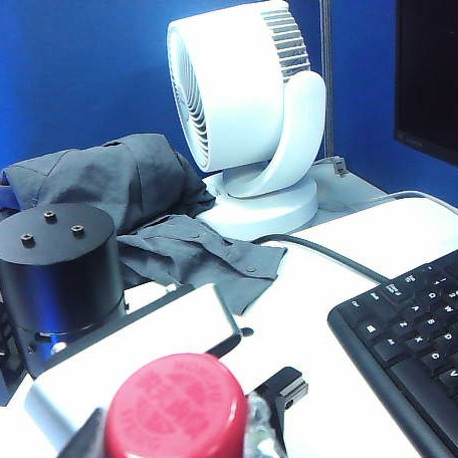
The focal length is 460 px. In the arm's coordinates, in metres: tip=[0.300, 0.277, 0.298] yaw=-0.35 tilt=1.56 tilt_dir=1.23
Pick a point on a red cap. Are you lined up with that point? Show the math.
Red cap: pixel (178, 412)
Going straight down, the gripper lands at: (176, 417)
Error right in the image ≈ 0.001 m
Error up in the image ≈ -0.003 m
Image right, in the arm's axes = (cos(yaw), sin(yaw)) = (cos(-0.35), sin(-0.35)) = (0.939, -0.343)
Image up, in the arm's axes = (-sin(yaw), cos(yaw)) = (0.343, 0.939)
Move = error right × image right + error up × image up = 0.001 × (0.939, -0.343) + (-0.003) × (0.343, 0.939) = (0.000, -0.003) m
Goal = tip + move = (0.300, 0.277) + (0.000, -0.003) = (0.300, 0.274) m
Length of the move = √(0.000² + (-0.003)²) = 0.003 m
Lined up (within 0.02 m)? 0.003 < 0.02, so yes
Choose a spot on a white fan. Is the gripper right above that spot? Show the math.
White fan: pixel (243, 111)
Going straight down, the gripper lands at: (176, 417)
Error right in the image ≈ 0.016 m
Error up in the image ≈ 0.444 m
Image right, in the arm's axes = (cos(yaw), sin(yaw)) = (cos(-0.35), sin(-0.35)) = (0.939, -0.343)
Image up, in the arm's axes = (-sin(yaw), cos(yaw)) = (0.343, 0.939)
Move = error right × image right + error up × image up = 0.016 × (0.939, -0.343) + 0.444 × (0.343, 0.939) = (0.167, 0.411) m
Goal = tip + move = (0.300, 0.277) + (0.167, 0.411) = (0.467, 0.688) m
Length of the move = √(0.167² + 0.411²) = 0.444 m
Lined up (within 0.02 m)? 0.444 ≥ 0.02, so no
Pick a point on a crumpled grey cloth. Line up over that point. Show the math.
Crumpled grey cloth: pixel (124, 192)
Going straight down, the gripper lands at: (176, 417)
Error right in the image ≈ -0.128 m
Error up in the image ≈ 0.403 m
Image right, in the arm's axes = (cos(yaw), sin(yaw)) = (cos(-0.35), sin(-0.35)) = (0.939, -0.343)
Image up, in the arm's axes = (-sin(yaw), cos(yaw)) = (0.343, 0.939)
Move = error right × image right + error up × image up = -0.128 × (0.939, -0.343) + 0.403 × (0.343, 0.939) = (0.018, 0.422) m
Goal = tip + move = (0.300, 0.277) + (0.018, 0.422) = (0.318, 0.699) m
Length of the move = √(0.018² + 0.422²) = 0.422 m
Lined up already (within 0.02 m)? 0.422 ≥ 0.02, so no
